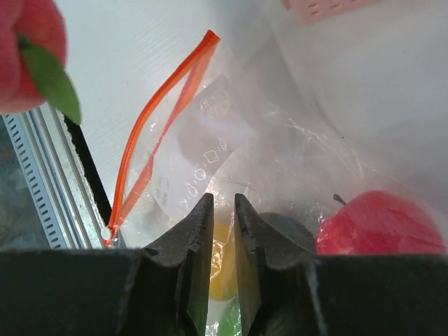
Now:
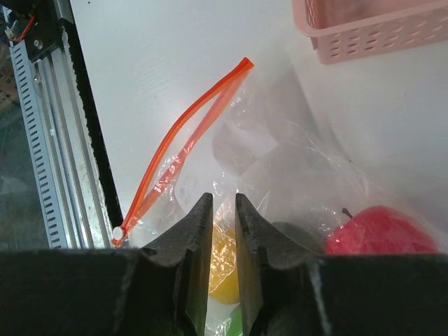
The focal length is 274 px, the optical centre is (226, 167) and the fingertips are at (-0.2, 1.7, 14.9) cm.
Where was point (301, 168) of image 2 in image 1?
[284, 153]
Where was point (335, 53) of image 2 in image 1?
[315, 10]
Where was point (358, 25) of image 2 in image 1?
out of view
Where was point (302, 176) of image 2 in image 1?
[285, 162]
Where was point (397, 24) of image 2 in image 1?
out of view
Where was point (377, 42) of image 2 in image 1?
out of view
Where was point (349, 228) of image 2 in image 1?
[342, 218]
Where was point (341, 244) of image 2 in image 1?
[333, 235]
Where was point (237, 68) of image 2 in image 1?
[201, 44]
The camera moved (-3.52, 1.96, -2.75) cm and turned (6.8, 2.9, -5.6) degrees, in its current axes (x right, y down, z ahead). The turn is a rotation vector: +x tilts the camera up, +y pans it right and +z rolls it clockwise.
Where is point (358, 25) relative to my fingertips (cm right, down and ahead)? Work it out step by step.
Same point in image 1: out of view, so can't triangulate
Depth ≈ 19.9 cm
Right of the camera ≈ 9.7 cm
Down from the camera ≈ -10.5 cm
Offset = (right, down, depth) − fingertips = (9.7, -10.5, 19.9) − (-0.2, 1.7, 14.9) = (9.9, -12.2, 5.0) cm
Between the fingers? no
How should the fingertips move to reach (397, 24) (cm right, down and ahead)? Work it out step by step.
Same point in image 1: out of view, so can't triangulate
Depth ≈ 20.2 cm
Right of the camera ≈ 12.8 cm
Down from the camera ≈ -10.7 cm
Offset = (right, down, depth) − fingertips = (12.8, -10.7, 20.2) − (-0.2, 1.7, 14.9) = (13.0, -12.4, 5.3) cm
Between the fingers? no
